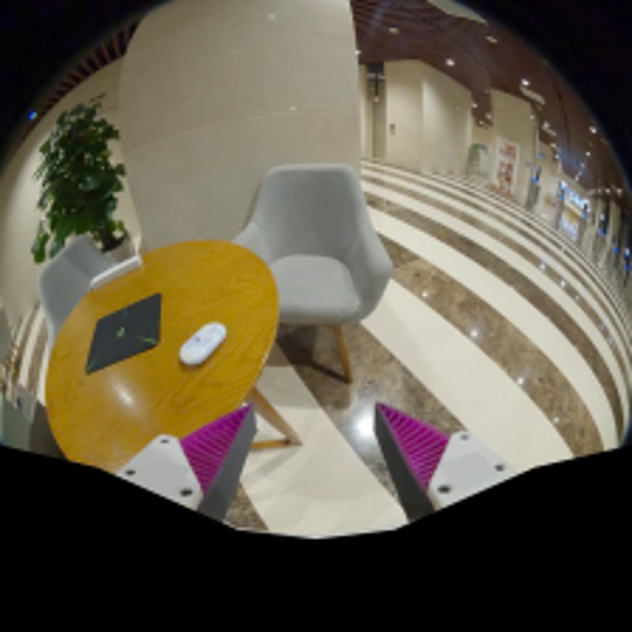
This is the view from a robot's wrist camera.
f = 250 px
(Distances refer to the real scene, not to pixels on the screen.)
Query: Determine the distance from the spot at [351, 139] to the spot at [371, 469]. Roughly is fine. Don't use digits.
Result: one thousand nine hundred sixteen millimetres
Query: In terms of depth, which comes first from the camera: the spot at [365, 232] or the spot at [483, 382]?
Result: the spot at [365, 232]
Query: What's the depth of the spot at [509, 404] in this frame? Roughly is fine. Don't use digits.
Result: one thousand one hundred three millimetres
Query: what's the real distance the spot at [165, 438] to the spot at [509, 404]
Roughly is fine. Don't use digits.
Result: one thousand seven hundred ten millimetres
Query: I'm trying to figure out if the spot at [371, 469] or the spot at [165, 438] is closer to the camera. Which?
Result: the spot at [165, 438]
